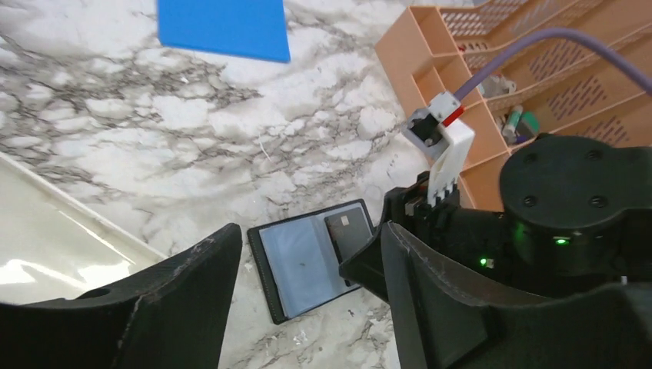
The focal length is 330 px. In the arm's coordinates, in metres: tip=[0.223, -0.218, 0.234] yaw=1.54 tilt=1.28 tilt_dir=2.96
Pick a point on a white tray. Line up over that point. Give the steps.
White tray: pixel (68, 253)
Spot straight below the gripper: (222, 279)
Gap right in the picture: about -0.132 m
Gap up in the picture: about 0.016 m
Picture right, in the arm's axes = (cos(yaw), sin(yaw)) = (cos(1.54), sin(1.54)) = (0.031, 1.000)
Picture up, in the arm's axes = (-sin(yaw), cos(yaw)) = (-1.000, 0.031)
Move = gap right * picture right + gap up * picture up = -0.132 * (0.031, 1.000) + 0.016 * (-1.000, 0.031) = (-0.020, -0.132) m
Goal = tip + move = (0.223, -0.218) + (-0.020, -0.132) = (0.203, -0.350) m
Length of the move = sqrt((-0.020)^2 + (-0.132)^2) = 0.134 m
Lined up already (within 0.02 m)? 0.134 >= 0.02, so no
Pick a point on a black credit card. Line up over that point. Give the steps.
Black credit card: pixel (347, 224)
Spot straight below the gripper: (222, 279)
Gap right in the picture: about 0.138 m
Gap up in the picture: about 0.069 m
Picture right, in the arm's axes = (cos(yaw), sin(yaw)) = (cos(1.54), sin(1.54)) = (0.031, 1.000)
Picture up, in the arm's axes = (-sin(yaw), cos(yaw)) = (-1.000, 0.031)
Move = gap right * picture right + gap up * picture up = 0.138 * (0.031, 1.000) + 0.069 * (-1.000, 0.031) = (-0.065, 0.140) m
Goal = tip + move = (0.223, -0.218) + (-0.065, 0.140) = (0.158, -0.078) m
Length of the move = sqrt((-0.065)^2 + 0.140^2) = 0.154 m
Lined up already (within 0.02 m)? 0.154 >= 0.02, so no
